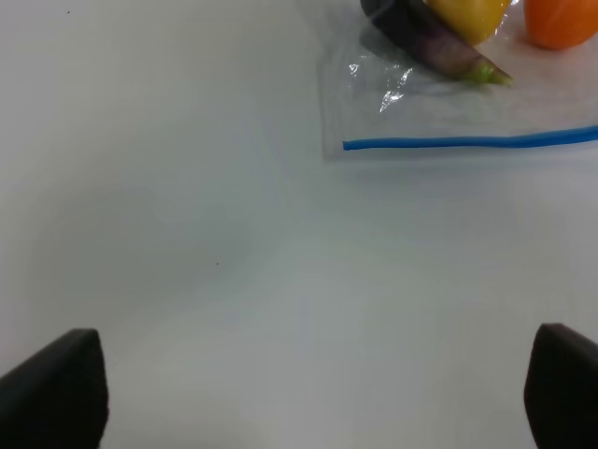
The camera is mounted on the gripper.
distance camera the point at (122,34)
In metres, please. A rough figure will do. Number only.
0.60

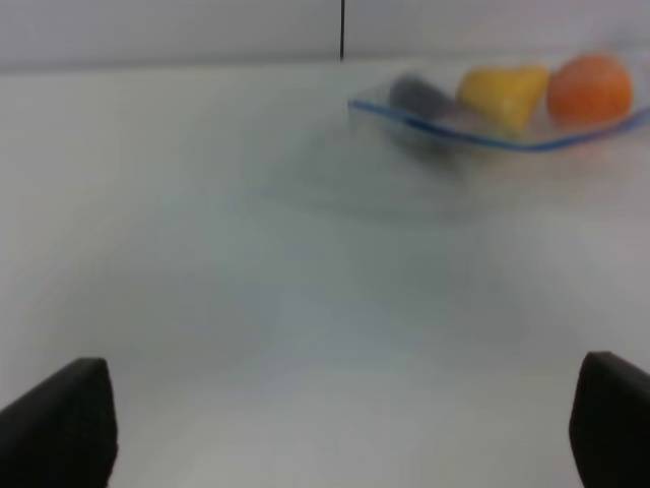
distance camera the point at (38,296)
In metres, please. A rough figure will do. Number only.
0.45

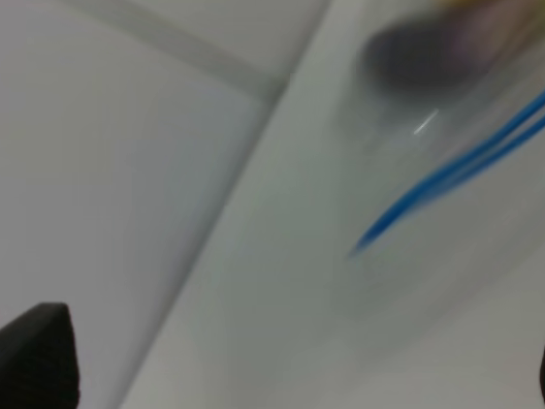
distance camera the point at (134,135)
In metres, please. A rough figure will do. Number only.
0.54

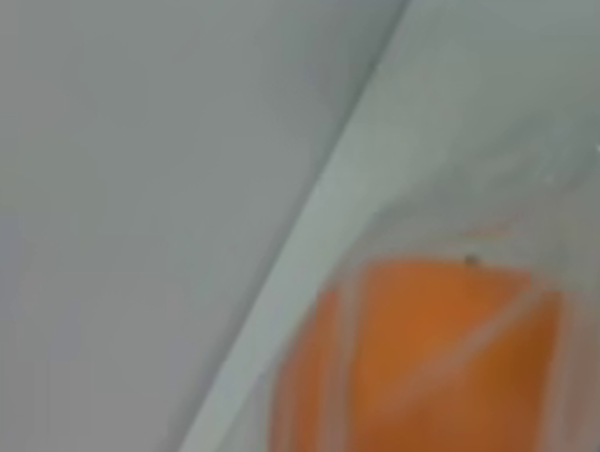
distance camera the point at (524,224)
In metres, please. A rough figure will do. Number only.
0.42

